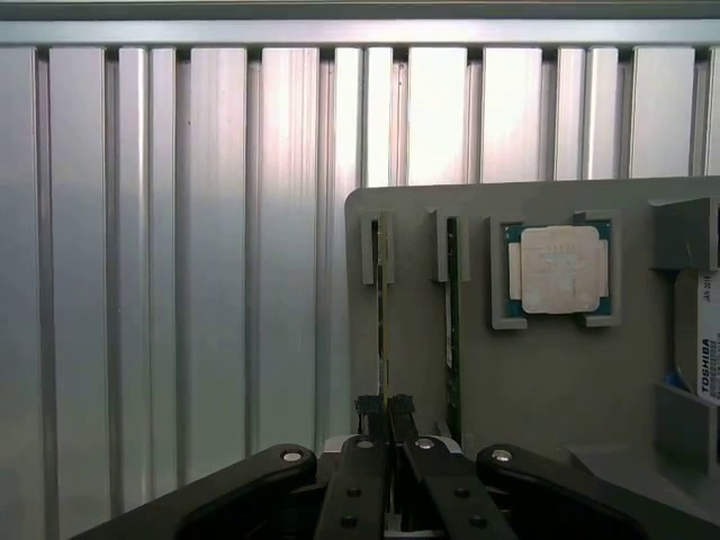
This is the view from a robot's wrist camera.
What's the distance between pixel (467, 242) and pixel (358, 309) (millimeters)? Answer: 66
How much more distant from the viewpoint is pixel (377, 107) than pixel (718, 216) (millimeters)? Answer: 52
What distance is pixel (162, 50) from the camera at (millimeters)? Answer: 242
